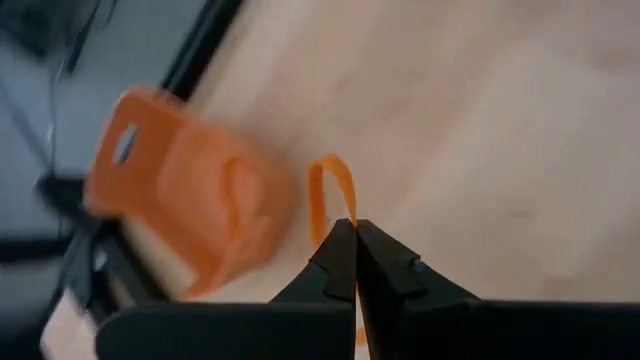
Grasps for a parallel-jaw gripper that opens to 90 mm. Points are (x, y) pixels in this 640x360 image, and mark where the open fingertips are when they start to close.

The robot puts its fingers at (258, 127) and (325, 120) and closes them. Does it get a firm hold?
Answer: No

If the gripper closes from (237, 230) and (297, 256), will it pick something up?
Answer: Yes

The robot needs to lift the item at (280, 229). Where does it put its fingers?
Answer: [[235, 232], [303, 247]]

